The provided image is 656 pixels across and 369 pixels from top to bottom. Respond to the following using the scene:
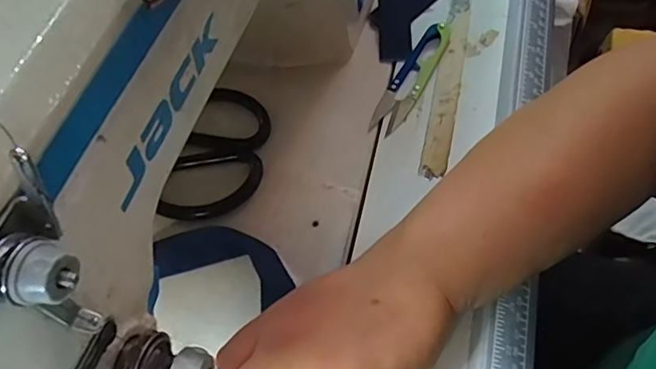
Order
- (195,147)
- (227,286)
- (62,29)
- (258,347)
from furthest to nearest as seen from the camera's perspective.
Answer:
(195,147) → (227,286) → (258,347) → (62,29)

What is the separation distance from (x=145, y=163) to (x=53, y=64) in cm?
4.9

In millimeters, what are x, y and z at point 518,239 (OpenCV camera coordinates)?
(99, 29, 282)

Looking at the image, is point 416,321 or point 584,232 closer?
point 416,321

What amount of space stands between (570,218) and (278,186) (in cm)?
18.5

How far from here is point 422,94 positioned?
393mm

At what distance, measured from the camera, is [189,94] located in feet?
0.682

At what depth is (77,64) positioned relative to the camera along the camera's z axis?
0.497 ft

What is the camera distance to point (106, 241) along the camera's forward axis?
0.182m

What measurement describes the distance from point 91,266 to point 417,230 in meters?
0.164

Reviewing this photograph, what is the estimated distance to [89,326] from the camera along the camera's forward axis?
17.1cm

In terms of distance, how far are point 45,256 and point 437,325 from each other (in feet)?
0.621

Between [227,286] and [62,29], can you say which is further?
[227,286]

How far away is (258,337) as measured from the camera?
0.268 meters

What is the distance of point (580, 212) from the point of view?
0.296 meters

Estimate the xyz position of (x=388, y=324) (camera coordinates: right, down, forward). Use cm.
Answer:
(2.9, 6.7, 26.4)

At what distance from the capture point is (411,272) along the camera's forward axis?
0.275 m

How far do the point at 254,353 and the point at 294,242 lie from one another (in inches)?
3.89

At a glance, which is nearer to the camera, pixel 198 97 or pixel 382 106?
pixel 198 97

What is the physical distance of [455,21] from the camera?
42.0cm

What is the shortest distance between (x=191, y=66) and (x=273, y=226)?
0.172 meters

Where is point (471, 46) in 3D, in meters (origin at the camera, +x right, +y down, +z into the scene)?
(0.109, -0.104, 0.410)

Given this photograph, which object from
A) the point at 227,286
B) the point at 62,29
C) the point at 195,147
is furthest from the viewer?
the point at 195,147
